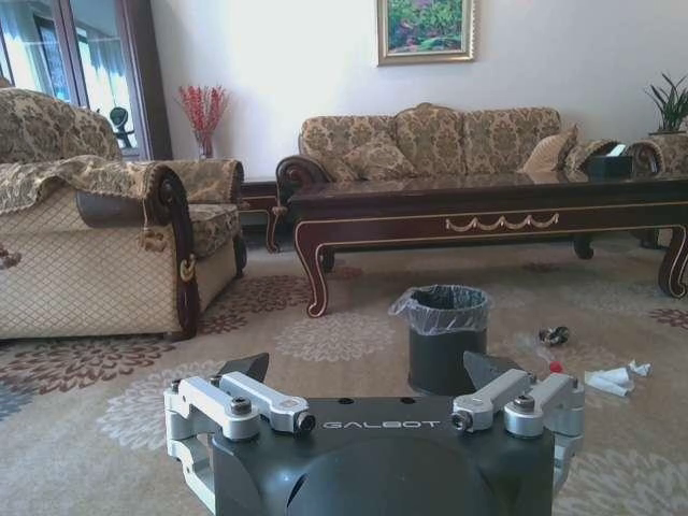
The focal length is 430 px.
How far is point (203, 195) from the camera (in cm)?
219.1
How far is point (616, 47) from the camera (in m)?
3.434
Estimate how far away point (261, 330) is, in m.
1.680
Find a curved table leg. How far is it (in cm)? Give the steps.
Position in the image: (672, 269)
Opposite edges: (673, 228), (673, 297)
Span in the image = 297 - 228 = 69 px
Physical span ≈ 29.5 cm
Depth = focal length * physical span / span in the image = 430 * 29.5 / 69 = 183.8 cm
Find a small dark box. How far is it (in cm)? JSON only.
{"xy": [603, 167], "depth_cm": 182.7}
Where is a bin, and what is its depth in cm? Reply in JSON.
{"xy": [445, 316], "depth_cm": 108.8}
